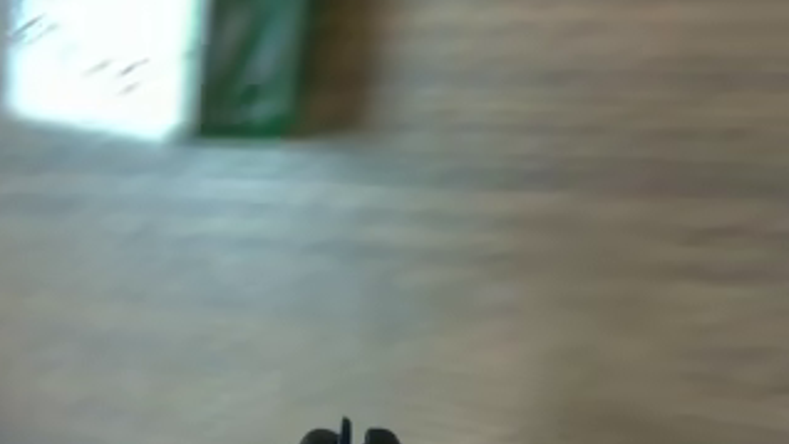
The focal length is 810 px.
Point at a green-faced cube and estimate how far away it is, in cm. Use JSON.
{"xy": [157, 16], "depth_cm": 10.8}
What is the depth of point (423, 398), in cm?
12.8
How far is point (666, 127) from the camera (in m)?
0.114
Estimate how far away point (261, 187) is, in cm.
13.8
